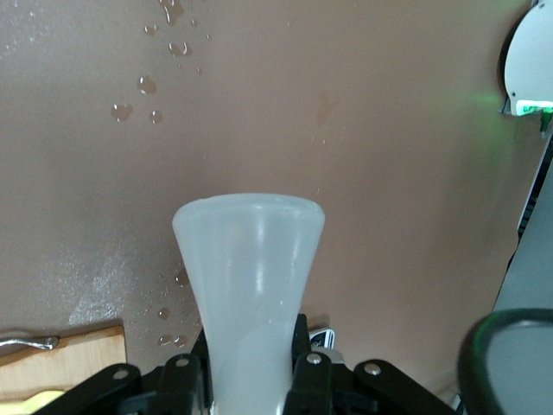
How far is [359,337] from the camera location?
23.83 inches

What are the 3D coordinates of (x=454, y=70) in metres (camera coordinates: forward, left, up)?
(0.482, -0.256, 0.202)

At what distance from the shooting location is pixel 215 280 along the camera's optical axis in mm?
122

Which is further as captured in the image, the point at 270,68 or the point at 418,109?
the point at 418,109

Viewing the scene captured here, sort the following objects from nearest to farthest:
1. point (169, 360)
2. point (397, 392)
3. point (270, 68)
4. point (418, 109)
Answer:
1. point (397, 392)
2. point (169, 360)
3. point (270, 68)
4. point (418, 109)

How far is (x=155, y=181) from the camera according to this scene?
1.114 feet

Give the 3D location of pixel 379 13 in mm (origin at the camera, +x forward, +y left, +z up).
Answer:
(393, -120, 232)

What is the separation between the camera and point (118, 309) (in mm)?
370

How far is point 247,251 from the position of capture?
119 millimetres

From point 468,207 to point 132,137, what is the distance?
1.930ft

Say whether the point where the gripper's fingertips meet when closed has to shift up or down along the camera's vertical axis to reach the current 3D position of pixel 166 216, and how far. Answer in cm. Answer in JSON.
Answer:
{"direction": "up", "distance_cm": 5.1}

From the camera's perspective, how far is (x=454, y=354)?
0.824 metres

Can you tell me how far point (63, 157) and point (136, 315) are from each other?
7.53 inches

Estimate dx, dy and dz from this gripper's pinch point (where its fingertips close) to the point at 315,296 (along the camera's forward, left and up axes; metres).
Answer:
(0.349, -0.068, -0.074)

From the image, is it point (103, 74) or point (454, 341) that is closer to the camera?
point (103, 74)

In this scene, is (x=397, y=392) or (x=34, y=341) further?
(x=34, y=341)

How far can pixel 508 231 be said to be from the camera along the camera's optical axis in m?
0.732

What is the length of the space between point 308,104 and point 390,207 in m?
0.229

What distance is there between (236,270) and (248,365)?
0.034 m

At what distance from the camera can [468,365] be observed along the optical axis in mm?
96

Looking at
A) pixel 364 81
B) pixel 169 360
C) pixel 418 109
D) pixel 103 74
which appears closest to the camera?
pixel 169 360

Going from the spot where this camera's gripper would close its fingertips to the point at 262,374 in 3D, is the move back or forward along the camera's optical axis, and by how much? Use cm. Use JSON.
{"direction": "back", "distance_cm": 4.6}

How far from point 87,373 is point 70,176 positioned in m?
0.217

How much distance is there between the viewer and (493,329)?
0.205 meters

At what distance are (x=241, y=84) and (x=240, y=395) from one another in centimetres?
30.2

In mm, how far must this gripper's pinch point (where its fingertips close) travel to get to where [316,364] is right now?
56

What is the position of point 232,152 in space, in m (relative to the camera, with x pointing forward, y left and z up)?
(0.368, 0.050, 0.062)
